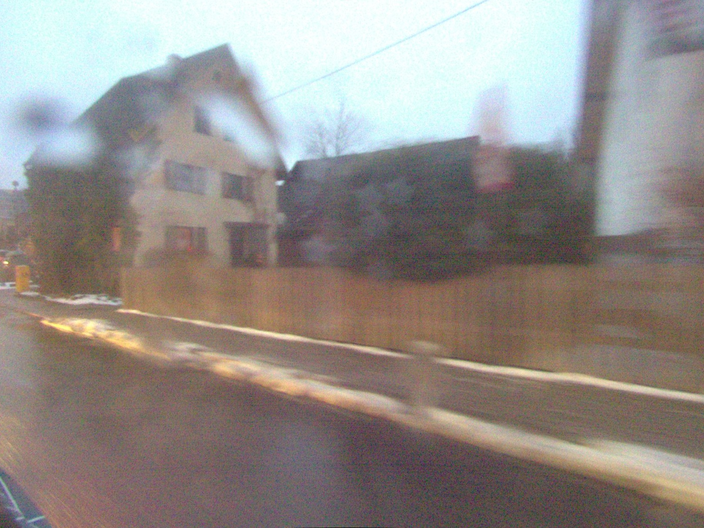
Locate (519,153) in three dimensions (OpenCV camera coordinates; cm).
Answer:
(216, -138, 566)

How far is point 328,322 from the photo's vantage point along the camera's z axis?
7349mm

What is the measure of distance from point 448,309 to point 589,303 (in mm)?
1741

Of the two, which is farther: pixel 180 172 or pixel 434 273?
pixel 180 172

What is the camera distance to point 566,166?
226 inches

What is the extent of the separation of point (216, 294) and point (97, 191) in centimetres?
1117

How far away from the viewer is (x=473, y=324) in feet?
18.5

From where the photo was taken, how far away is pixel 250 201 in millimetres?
21749

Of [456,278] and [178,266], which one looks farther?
[178,266]

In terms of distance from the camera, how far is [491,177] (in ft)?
18.4

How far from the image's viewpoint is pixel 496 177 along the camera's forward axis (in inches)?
212

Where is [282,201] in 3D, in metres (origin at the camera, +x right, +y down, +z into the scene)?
(-4.61, -4.03, 28.92)

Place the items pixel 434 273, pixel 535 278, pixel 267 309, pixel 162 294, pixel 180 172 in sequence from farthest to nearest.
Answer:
pixel 180 172
pixel 162 294
pixel 267 309
pixel 434 273
pixel 535 278

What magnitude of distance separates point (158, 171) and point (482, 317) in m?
15.8

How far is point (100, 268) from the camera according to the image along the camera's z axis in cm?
1764

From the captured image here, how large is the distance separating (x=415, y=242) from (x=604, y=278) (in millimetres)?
2286

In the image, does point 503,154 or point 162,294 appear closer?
point 503,154

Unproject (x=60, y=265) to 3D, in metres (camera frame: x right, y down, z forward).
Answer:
(-11.30, 0.08, 16.94)

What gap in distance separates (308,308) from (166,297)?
5.02 meters

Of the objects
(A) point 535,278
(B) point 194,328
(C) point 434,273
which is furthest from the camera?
(B) point 194,328

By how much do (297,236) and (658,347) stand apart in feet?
77.2

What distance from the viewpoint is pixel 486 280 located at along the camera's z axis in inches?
217

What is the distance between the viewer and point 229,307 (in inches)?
363
